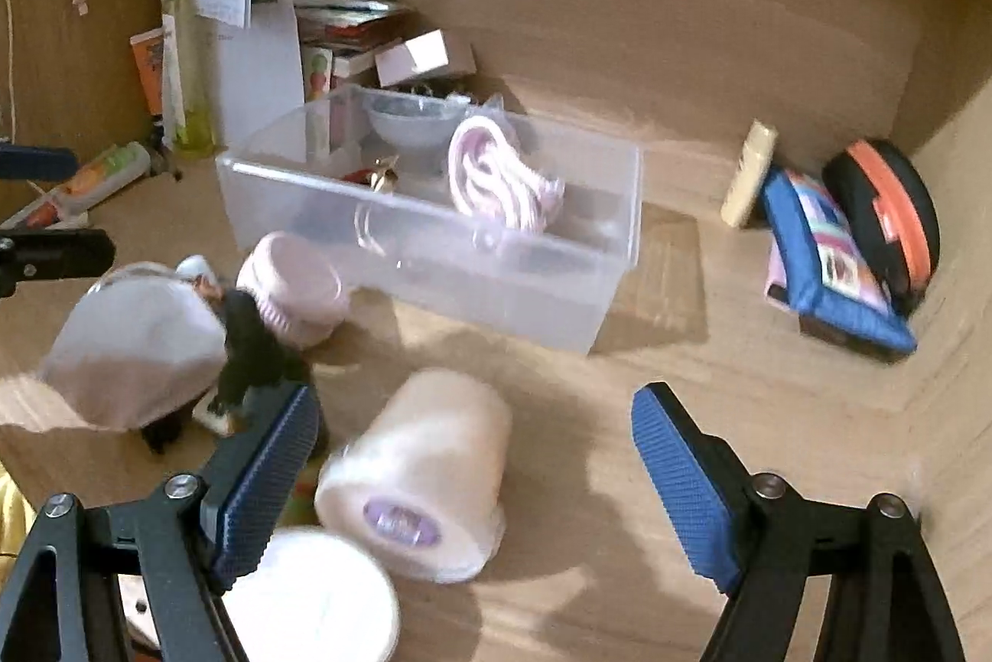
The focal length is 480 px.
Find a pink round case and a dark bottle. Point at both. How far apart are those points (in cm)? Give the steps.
Pink round case: at (295, 291), depth ≈ 22.0 cm
Dark bottle: at (249, 341), depth ≈ 15.3 cm
Gap in the image plane ≈ 1.6 cm
Depth gap = 22.0 - 15.3 = 6.7 cm
Distance = √(gap in the image plane² + depth gap²) = √(1.6² + 6.7²) = 6.9 cm
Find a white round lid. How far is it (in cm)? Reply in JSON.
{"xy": [310, 609], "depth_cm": 12.3}
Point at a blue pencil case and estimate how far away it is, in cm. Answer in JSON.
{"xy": [824, 257], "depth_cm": 26.0}
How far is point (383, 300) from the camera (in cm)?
29.0
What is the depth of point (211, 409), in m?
0.195
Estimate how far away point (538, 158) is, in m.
0.363
